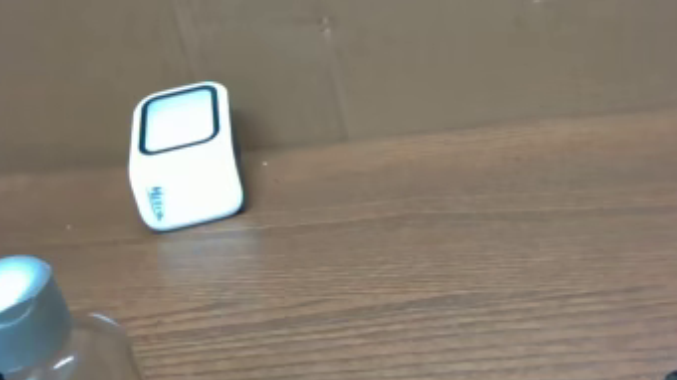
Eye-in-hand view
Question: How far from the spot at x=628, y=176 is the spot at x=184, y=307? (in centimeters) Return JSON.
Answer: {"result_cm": 34.3}

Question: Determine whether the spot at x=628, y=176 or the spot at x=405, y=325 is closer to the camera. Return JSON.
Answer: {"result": "spot at x=405, y=325"}

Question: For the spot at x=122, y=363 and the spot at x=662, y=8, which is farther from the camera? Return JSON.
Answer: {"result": "spot at x=662, y=8"}

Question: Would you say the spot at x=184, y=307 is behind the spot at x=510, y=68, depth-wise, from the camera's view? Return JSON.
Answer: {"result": false}

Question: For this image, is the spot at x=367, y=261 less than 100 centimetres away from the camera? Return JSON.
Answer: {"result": true}

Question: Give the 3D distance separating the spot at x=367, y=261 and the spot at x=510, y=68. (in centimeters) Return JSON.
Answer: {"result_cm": 24.8}

